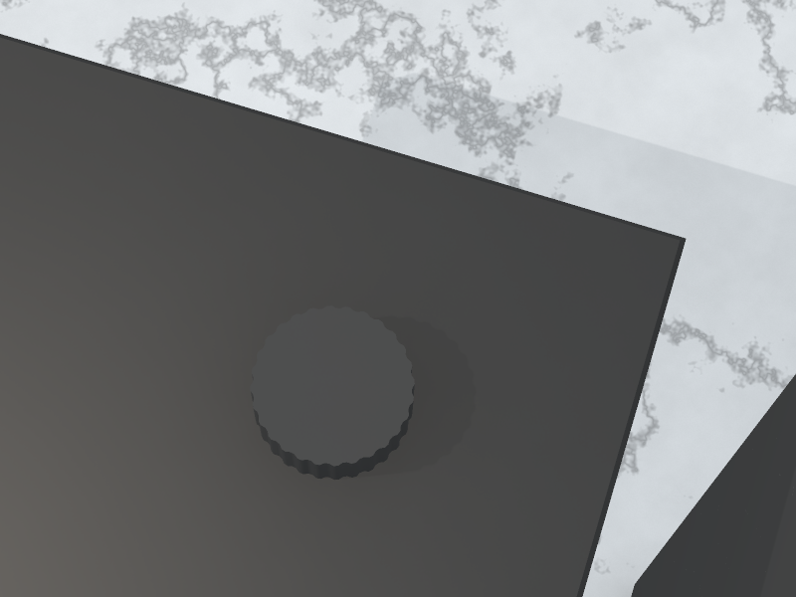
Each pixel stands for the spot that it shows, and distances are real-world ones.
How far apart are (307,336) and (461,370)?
5.8cm

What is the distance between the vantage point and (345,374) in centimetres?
79.7

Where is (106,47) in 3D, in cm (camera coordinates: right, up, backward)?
(-20.3, 17.5, -167.4)

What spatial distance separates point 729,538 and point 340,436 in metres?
0.32

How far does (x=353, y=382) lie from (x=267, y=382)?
2.9 centimetres

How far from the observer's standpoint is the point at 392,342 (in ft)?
2.63

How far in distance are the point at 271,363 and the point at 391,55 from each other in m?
0.90

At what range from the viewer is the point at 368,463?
2.624ft

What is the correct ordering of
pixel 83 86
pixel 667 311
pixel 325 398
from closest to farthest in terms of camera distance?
pixel 325 398 → pixel 83 86 → pixel 667 311

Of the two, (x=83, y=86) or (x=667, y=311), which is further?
(x=667, y=311)

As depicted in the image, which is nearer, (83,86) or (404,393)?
(404,393)

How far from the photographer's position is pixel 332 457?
790 mm

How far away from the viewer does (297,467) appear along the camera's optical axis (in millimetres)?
809

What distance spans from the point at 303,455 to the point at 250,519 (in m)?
0.04

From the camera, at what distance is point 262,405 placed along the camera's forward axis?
0.79 meters

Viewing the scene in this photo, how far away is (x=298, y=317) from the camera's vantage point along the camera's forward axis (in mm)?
802

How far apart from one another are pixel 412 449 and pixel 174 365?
0.284ft

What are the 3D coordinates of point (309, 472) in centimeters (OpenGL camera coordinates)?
(-3.0, -5.9, -81.0)

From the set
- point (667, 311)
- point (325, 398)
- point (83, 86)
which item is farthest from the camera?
point (667, 311)

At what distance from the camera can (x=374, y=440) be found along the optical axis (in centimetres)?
79.2

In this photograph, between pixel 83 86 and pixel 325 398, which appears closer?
pixel 325 398

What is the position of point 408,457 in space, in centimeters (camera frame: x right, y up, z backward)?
(0.4, -5.4, -81.6)

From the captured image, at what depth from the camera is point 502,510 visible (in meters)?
0.81
